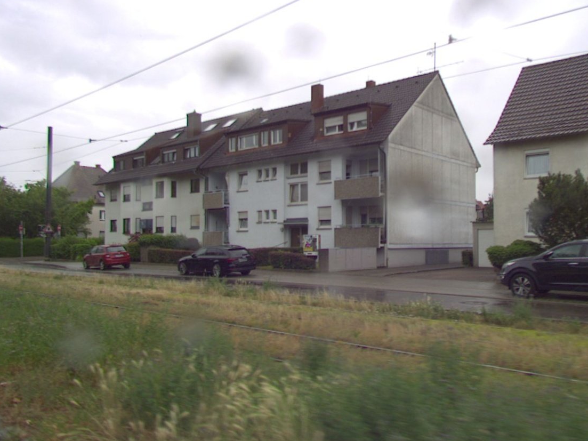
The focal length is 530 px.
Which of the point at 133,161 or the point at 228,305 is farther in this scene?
the point at 133,161

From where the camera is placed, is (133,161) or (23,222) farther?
(23,222)

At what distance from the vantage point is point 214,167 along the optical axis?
40.0m

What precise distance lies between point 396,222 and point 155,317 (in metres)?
20.3

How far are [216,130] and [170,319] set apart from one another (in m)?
36.9

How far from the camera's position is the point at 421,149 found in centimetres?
3186

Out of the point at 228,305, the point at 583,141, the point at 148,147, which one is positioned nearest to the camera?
the point at 228,305

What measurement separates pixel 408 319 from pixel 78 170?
7718 cm

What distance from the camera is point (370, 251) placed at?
29.3m

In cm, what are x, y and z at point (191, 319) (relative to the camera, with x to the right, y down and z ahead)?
(-215, 204, 1145)

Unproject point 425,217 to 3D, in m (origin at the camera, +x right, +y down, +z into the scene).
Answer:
(8.02, -0.17, 31.98)

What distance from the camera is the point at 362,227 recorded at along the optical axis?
32550 mm

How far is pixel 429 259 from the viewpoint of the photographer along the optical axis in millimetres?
32149

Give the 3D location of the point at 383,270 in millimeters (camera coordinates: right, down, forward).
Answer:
(5004, 2671, 29248)

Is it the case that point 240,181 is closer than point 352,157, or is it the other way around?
point 352,157

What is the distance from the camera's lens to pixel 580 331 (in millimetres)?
8847

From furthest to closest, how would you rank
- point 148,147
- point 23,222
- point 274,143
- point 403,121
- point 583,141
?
point 23,222
point 148,147
point 274,143
point 403,121
point 583,141

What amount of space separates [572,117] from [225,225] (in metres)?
25.8

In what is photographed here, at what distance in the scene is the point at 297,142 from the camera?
3573 centimetres

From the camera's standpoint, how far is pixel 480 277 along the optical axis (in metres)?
24.0

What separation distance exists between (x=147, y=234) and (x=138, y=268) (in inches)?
340

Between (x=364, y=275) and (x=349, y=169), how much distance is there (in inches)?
322

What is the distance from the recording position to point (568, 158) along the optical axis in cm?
2257
